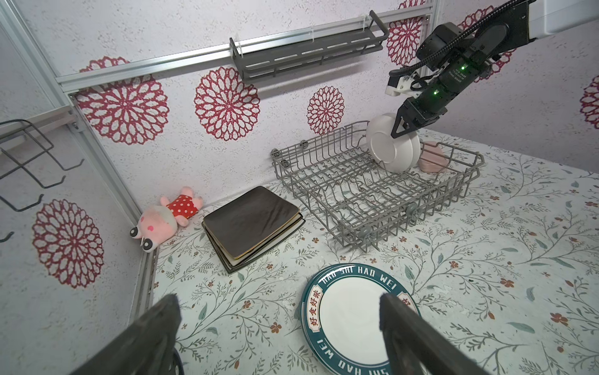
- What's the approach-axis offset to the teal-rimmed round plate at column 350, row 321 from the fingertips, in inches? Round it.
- The approach depth from the fingertips to the teal-rimmed round plate at column 350, row 321 is about 6 inches.
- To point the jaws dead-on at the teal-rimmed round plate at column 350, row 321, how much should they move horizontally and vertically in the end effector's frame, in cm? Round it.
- The in-plane displacement from the gripper axis to the teal-rimmed round plate at column 350, row 321 amounts to 12 centimetres to the right and 27 centimetres down.
